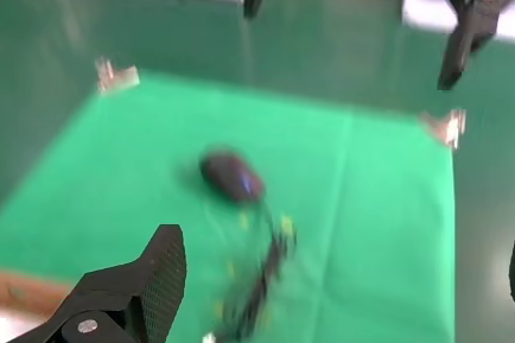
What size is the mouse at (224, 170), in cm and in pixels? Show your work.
Actual span ≈ 9.2 cm
Edges: (206, 154), (260, 200)
Span in the image = √((260 - 206)² + (200 - 154)²) = 71 px
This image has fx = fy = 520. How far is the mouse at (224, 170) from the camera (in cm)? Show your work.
Distance = focal length × actual span / span in the image = 520 × 9.2 / 71 = 67.4 cm
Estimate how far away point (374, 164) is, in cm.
74.5
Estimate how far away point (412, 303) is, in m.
0.595
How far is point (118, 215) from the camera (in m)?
0.651
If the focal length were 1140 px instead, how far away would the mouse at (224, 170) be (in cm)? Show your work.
Distance = focal length × actual span / span in the image = 1140 × 9.2 / 71 = 147.7 cm
